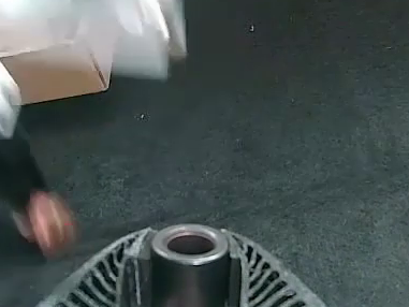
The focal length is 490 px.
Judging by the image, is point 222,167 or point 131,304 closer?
point 131,304

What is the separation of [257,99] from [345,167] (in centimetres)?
7.0

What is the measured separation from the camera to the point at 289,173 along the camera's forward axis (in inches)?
9.65

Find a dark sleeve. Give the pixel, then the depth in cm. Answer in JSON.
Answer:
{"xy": [189, 297], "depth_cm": 11.9}

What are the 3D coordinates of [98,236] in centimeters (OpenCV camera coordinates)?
(-5.5, 4.3, 25.2)

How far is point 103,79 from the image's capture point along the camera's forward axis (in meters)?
0.307

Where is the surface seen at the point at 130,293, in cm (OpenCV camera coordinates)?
(-1.8, 3.3, 11.5)

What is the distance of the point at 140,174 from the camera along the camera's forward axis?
27.1 cm

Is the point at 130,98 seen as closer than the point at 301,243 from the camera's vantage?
No

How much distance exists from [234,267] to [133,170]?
0.160 m

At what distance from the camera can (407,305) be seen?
7.55 inches

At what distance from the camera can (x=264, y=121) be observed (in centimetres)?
27.1

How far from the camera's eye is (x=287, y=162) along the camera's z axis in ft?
0.818

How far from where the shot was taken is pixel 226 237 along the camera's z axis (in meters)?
0.127

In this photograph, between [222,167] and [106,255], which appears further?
[222,167]

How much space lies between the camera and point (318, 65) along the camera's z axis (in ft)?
0.942

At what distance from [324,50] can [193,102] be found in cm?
8.4

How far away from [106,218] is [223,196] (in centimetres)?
6.5
